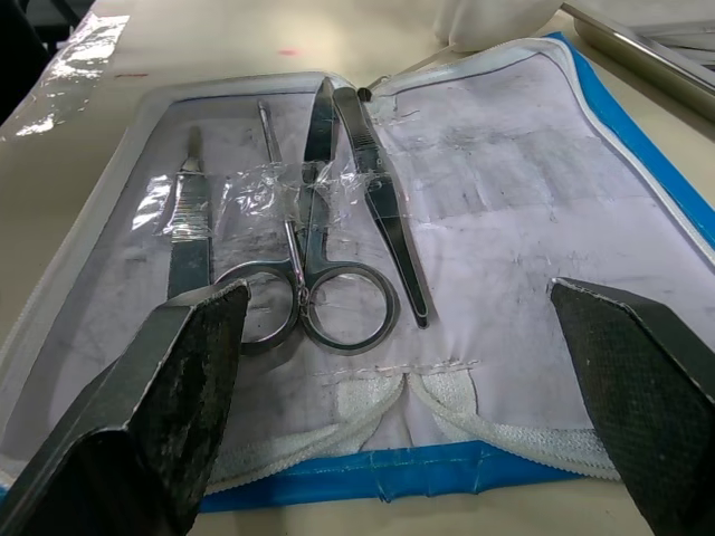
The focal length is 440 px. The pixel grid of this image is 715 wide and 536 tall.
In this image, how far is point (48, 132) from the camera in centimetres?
17.7

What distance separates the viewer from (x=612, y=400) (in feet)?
0.26

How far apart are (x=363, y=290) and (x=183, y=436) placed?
0.185 ft

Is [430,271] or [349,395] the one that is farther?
[430,271]

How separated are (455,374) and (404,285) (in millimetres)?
27

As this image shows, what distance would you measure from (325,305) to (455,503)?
51mm

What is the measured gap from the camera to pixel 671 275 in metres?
0.11

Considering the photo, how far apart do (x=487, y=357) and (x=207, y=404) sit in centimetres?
5.9

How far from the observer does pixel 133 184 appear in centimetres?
14.6

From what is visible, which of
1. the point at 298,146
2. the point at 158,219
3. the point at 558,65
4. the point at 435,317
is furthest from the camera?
the point at 558,65

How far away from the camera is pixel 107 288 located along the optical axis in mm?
115

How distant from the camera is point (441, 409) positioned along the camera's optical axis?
0.288 ft

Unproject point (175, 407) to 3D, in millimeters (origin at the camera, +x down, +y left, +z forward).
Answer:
(21, 26, 63)

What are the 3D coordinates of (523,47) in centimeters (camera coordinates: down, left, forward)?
(-9.5, -7.3, 18.9)

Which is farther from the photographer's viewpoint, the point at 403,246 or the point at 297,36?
the point at 297,36

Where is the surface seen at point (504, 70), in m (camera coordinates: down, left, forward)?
(-0.083, -0.063, 0.185)

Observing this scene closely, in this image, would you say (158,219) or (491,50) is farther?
(491,50)

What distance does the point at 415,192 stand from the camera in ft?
0.44

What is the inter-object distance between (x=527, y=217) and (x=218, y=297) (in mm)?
88

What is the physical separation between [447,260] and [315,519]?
2.67 inches

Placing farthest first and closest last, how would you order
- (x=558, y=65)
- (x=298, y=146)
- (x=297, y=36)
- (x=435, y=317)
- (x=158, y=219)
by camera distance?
1. (x=297, y=36)
2. (x=558, y=65)
3. (x=298, y=146)
4. (x=158, y=219)
5. (x=435, y=317)

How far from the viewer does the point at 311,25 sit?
0.848 ft

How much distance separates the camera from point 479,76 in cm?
18.4
